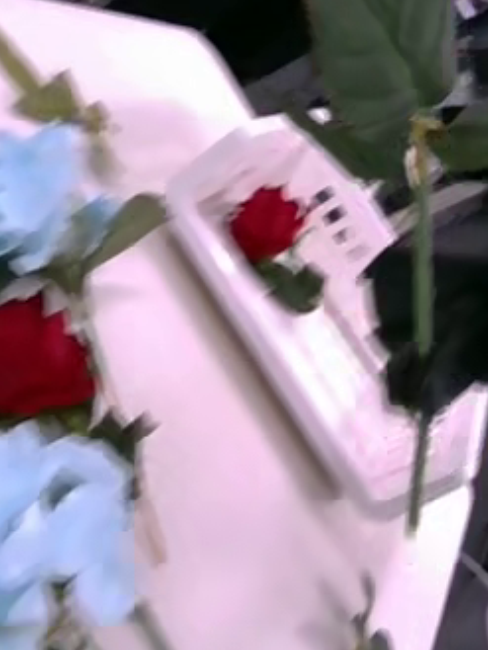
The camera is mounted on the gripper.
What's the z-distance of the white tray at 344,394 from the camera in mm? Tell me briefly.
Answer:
838 mm, roughly.
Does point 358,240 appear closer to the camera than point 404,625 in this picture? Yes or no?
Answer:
No
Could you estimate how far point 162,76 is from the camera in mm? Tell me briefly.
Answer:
Around 885 mm.
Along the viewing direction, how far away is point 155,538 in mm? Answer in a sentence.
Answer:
The camera is 496 mm from point 155,538.
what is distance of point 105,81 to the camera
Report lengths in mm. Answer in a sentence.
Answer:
Its depth is about 762 mm.
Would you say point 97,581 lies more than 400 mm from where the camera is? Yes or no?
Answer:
No
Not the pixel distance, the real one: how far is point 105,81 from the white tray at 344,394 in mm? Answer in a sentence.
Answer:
The distance is about 402 mm.
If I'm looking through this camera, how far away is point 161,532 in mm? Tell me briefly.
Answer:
502 mm.
